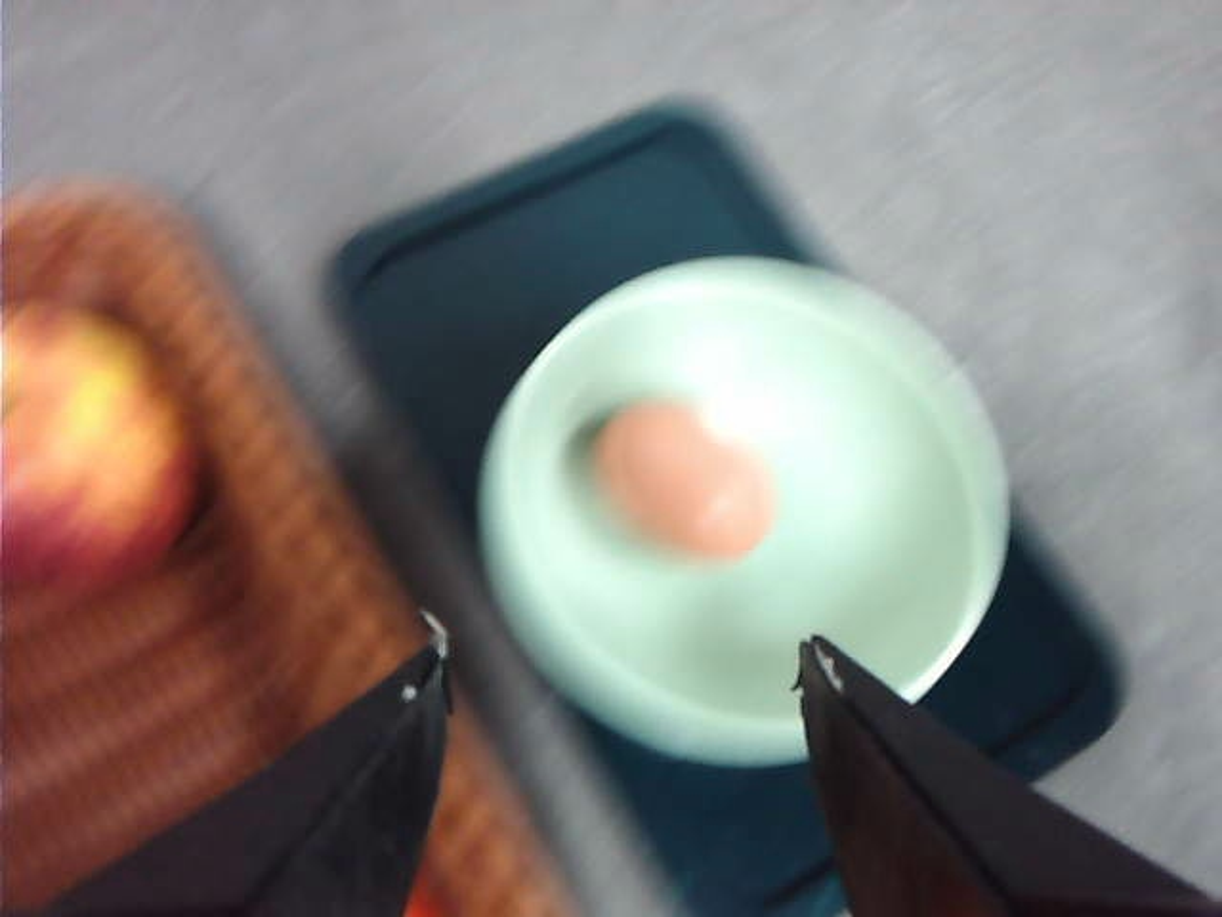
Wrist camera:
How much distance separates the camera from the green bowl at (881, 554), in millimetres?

269 millimetres

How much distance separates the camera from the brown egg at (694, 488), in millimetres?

289 millimetres

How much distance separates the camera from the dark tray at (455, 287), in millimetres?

312 millimetres

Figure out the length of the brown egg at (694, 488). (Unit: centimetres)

6.3 centimetres

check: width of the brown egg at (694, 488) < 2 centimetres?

Nope

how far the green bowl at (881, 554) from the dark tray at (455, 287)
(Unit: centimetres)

17.3 centimetres

